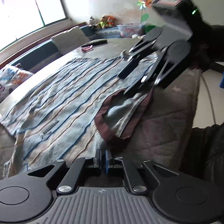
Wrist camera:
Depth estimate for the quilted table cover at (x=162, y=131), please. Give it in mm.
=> around 204 mm
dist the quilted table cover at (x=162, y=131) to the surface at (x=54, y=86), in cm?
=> around 35.7 cm
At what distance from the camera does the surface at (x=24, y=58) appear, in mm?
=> around 1458 mm
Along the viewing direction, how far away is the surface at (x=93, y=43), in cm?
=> around 70.3 cm
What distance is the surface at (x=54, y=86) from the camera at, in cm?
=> around 39.6 cm
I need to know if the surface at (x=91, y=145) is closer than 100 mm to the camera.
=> no
